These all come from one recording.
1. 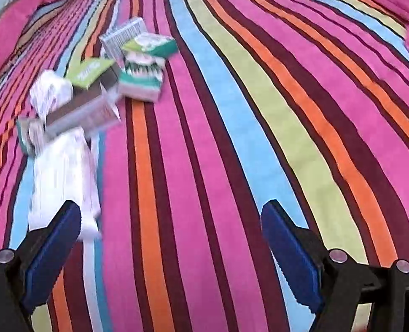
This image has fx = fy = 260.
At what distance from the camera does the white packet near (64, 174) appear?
Its depth is about 8.4 inches.
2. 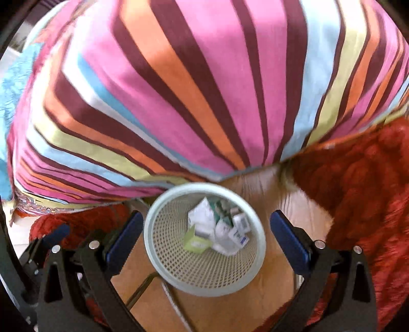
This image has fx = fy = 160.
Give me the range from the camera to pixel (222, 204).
Its depth is about 18.1 inches.
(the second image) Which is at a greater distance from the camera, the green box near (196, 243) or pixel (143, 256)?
Pixel (143, 256) is farther.
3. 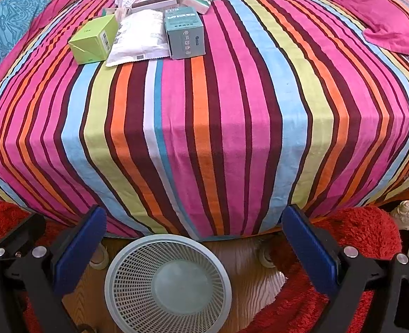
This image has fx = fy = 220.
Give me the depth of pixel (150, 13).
Close to 10.3 inches.
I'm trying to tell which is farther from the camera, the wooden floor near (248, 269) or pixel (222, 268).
The wooden floor near (248, 269) is further away.
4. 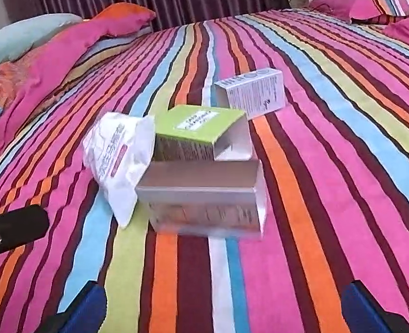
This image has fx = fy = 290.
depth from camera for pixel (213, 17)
It's about 96.4 inches away.
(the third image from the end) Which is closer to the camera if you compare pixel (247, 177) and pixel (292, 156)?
Pixel (292, 156), it seems.
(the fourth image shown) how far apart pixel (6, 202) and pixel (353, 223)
Roughly 15.8 inches.
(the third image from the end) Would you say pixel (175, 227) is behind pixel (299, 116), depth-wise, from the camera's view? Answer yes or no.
yes
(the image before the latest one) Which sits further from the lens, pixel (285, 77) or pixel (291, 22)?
That would be pixel (291, 22).
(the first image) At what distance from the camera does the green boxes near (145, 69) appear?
Maybe 11.7 inches.
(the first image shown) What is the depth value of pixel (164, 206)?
About 8.6 inches.
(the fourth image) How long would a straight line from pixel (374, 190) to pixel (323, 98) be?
7.1 inches or so.
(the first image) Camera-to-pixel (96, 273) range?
I'd say 7.7 inches.
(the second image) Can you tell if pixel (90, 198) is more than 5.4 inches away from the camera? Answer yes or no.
yes
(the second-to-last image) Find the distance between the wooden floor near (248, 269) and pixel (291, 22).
24.8 inches or so.
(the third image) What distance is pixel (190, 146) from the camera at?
Maybe 9.2 inches.
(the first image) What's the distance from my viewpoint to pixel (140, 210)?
Approximately 8.7 inches.
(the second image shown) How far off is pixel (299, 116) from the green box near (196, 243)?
About 14.2 inches apart.
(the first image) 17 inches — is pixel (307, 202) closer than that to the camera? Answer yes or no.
yes
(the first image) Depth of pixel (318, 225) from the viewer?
About 7.0 inches.
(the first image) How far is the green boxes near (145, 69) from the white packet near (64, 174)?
Estimated: 6.5 inches.
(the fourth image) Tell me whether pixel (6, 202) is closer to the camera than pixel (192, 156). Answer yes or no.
no
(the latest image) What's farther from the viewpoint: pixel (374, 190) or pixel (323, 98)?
Probably pixel (323, 98).
